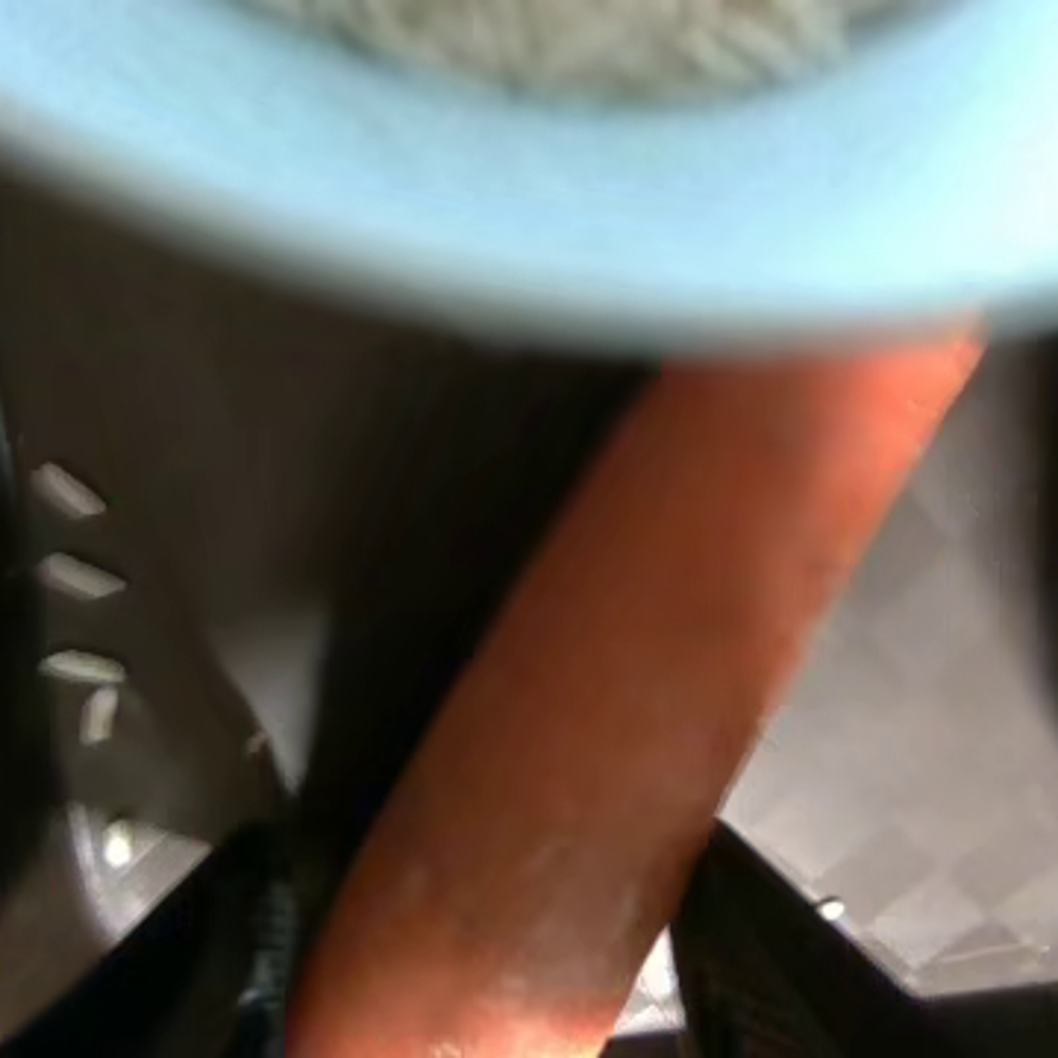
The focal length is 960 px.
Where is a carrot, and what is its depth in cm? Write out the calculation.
Pixel: (542, 833)
Edges: (495, 623), (743, 758)
Size in the image = sqrt((743 - 495)^2 + (758 - 623)^2) = 282 px
Actual size: about 2.4 cm
Depth = focal length * actual size / size in the image = 960 * 2.4 / 282 = 8.2 cm
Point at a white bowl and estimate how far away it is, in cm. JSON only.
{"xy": [906, 166], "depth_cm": 8.0}
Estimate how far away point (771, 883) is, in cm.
7.7
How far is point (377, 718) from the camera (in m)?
0.10
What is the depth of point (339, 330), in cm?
8.0
